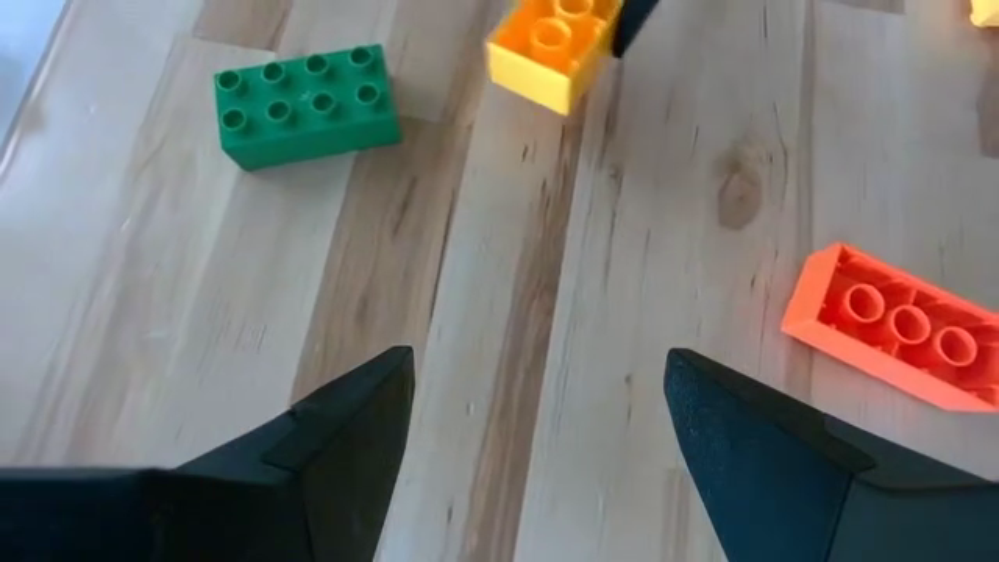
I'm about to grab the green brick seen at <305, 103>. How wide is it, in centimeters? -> 3.6 centimeters
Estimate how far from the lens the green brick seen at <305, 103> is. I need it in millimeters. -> Close to 183 millimeters.
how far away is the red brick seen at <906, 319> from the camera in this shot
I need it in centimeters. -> Estimated at 17.1 centimeters.
